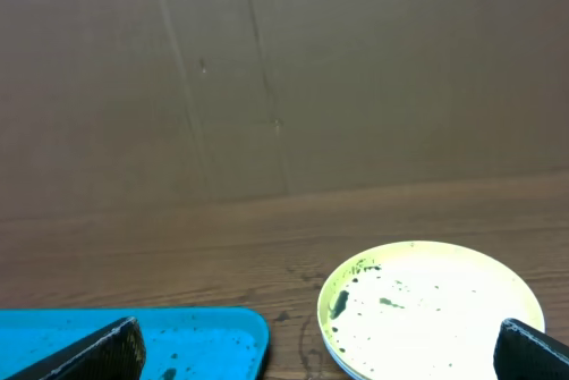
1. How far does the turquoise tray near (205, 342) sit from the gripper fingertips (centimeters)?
29.7
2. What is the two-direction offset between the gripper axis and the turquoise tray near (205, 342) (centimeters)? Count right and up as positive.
-10.9, -19.8
